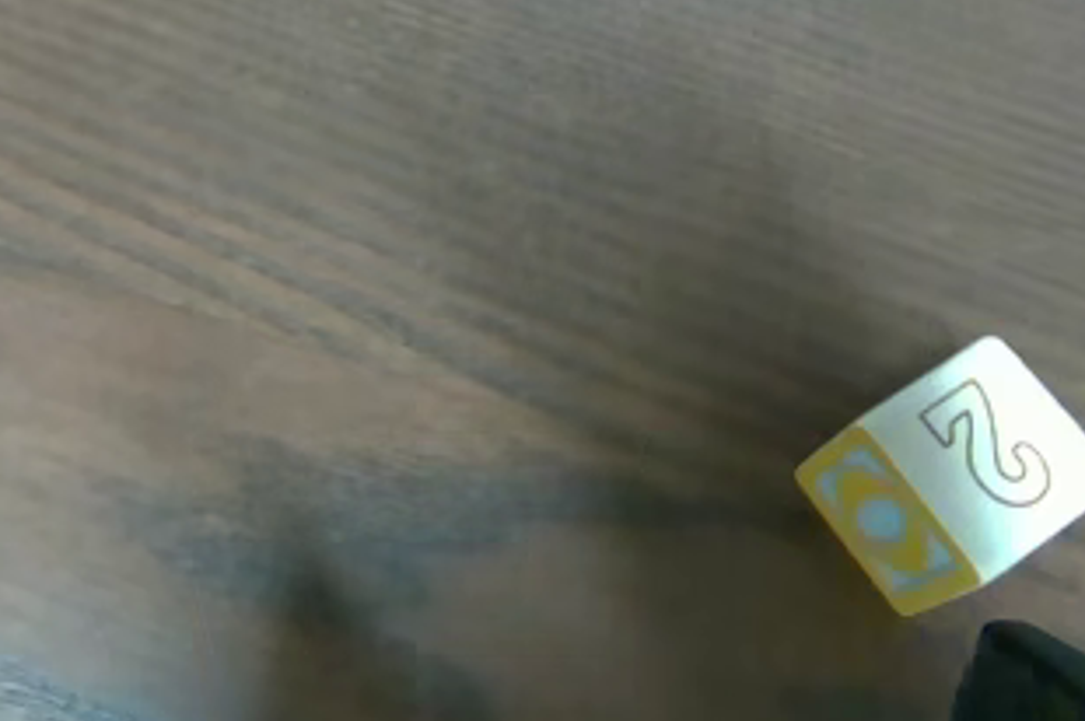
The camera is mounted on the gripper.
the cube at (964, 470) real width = 29 mm.
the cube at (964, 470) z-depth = 171 mm.
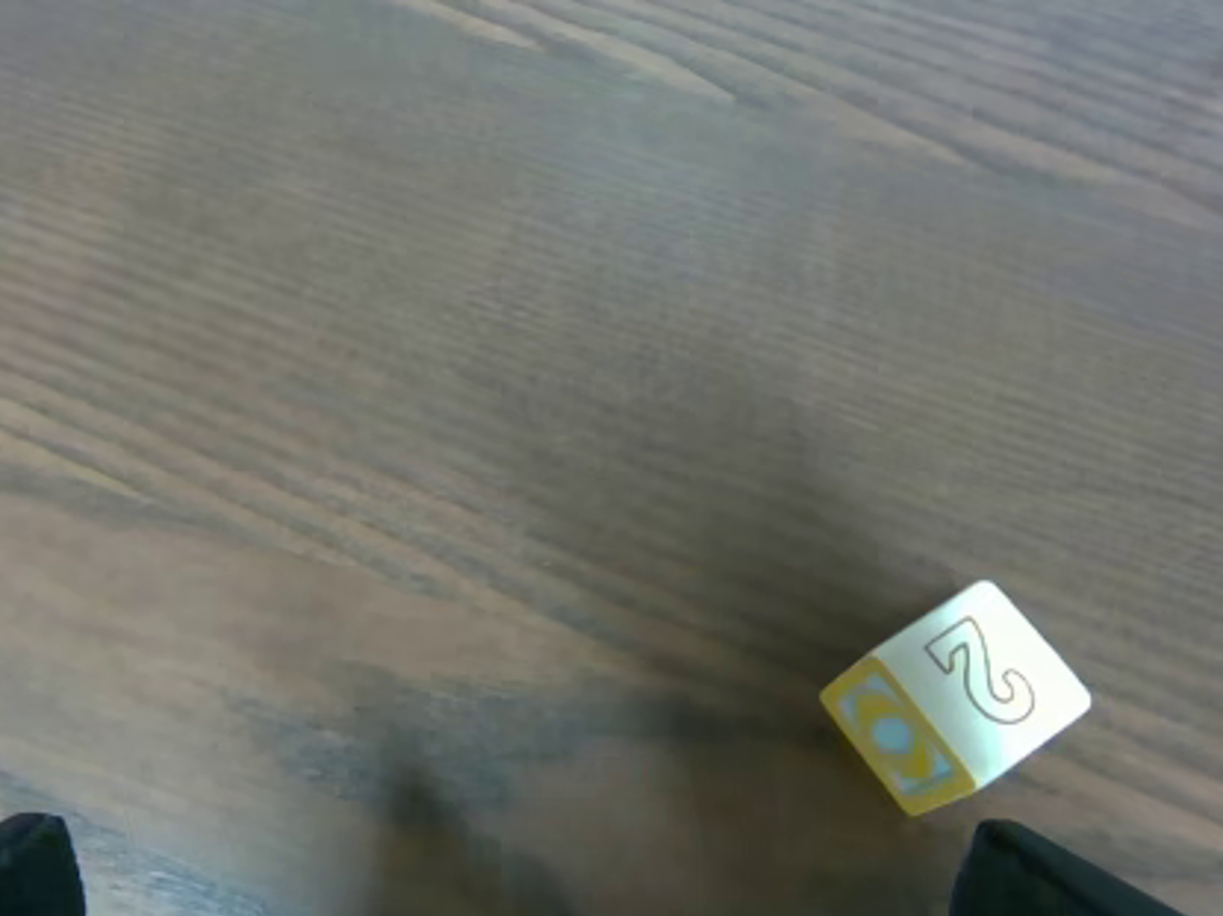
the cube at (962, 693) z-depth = 171 mm.
